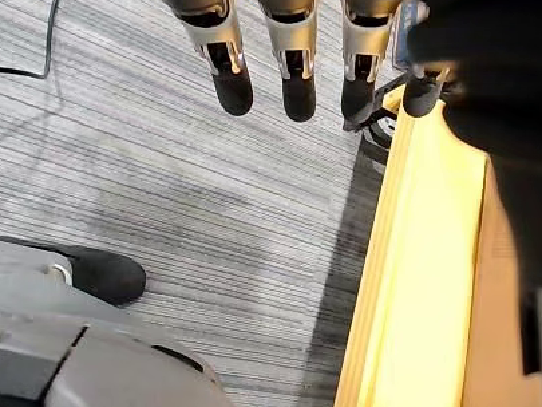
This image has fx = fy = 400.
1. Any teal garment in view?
no
2. Can you tell how far the floor located at (84, 153) is from the camera? No need to be exact.
557 millimeters
3. distance camera the point at (304, 192)
No need to be exact.
678 millimeters
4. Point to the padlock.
This image doesn't seem to have a padlock in it.
